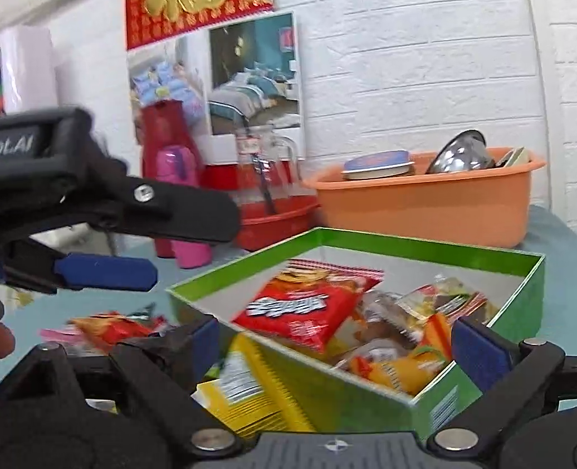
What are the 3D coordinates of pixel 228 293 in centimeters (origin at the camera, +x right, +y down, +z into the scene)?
(-6.2, 6.0, 42.1)

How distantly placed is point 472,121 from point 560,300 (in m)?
0.413

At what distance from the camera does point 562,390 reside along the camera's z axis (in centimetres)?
7.3

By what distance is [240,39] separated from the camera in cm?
71.7

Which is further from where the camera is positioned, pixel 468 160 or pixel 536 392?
pixel 468 160

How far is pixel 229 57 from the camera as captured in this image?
2.410 feet

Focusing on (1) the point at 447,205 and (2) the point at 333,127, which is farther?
(2) the point at 333,127

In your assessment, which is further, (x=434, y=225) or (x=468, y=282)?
(x=434, y=225)

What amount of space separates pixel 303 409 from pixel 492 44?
65.5cm

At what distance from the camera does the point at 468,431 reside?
0.185 ft

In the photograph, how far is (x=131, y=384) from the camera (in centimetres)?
7.4

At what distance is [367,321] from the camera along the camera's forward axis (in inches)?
12.10

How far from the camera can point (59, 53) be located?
0.885 m

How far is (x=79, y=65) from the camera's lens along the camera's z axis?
0.874m

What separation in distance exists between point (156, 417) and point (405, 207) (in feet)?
1.482

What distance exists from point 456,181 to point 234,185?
468mm

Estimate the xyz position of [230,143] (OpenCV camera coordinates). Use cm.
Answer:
(-11.4, -17.3, 78.2)

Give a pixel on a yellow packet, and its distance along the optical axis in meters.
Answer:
(247, 385), 0.236 meters
